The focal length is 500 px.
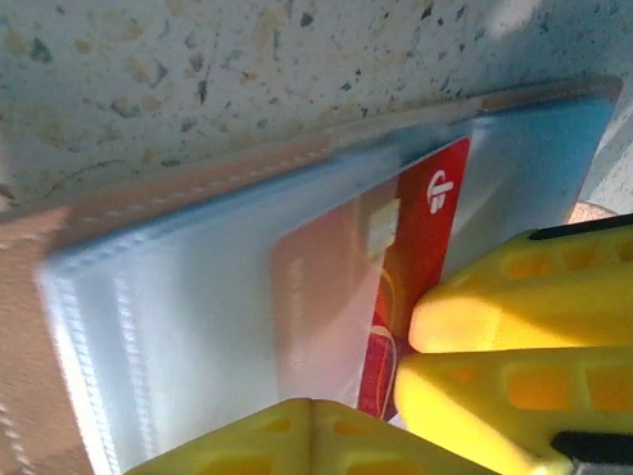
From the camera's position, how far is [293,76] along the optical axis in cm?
7.8

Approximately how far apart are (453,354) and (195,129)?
67mm

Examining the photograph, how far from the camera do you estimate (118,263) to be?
0.064 metres

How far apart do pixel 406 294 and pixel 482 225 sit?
0.030 metres

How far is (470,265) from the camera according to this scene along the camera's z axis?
4.96 inches

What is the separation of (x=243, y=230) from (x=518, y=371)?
0.191 ft

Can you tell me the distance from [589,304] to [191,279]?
0.086m

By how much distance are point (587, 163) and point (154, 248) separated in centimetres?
13.7

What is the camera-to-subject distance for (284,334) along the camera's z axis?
0.300 feet

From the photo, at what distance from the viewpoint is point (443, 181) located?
0.354ft

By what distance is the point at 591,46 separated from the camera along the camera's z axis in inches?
5.05

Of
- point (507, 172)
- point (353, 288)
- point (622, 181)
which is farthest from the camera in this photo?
point (622, 181)

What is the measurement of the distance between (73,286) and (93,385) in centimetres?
1.8

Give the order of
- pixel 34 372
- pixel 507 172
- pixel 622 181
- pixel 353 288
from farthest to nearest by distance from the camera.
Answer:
pixel 622 181, pixel 507 172, pixel 353 288, pixel 34 372

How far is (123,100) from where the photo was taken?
0.064 meters

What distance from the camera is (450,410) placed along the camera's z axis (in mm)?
94

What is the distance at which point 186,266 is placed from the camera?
0.230ft

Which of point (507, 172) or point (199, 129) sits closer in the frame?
point (199, 129)

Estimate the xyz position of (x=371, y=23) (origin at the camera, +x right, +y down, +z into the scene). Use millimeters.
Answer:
(9, -35, 82)

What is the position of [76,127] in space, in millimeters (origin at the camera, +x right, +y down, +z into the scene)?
(-30, -14, 62)

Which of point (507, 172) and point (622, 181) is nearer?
point (507, 172)

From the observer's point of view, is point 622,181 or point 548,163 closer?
point 548,163

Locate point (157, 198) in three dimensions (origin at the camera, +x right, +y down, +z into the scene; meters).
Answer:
(-0.022, -0.005, 0.067)
